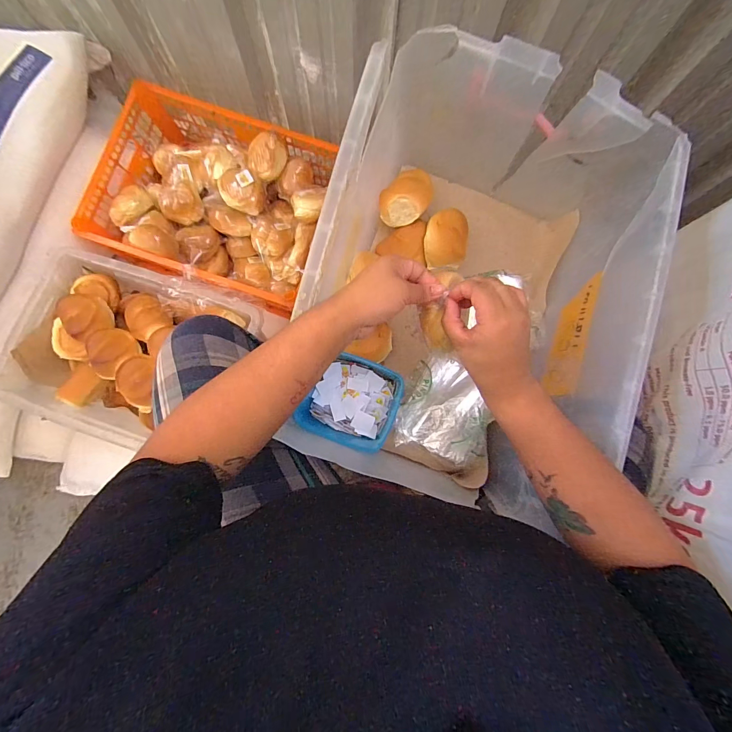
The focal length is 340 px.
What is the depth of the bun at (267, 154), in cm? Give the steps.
Edge pixels: (267, 131), (267, 183)
Actual size: about 9.6 cm
Size in pixels = 183 - 131 = 52 px
Depth = focal length * actual size / size in pixels = 340 * 9.6 / 52 = 62.8 cm
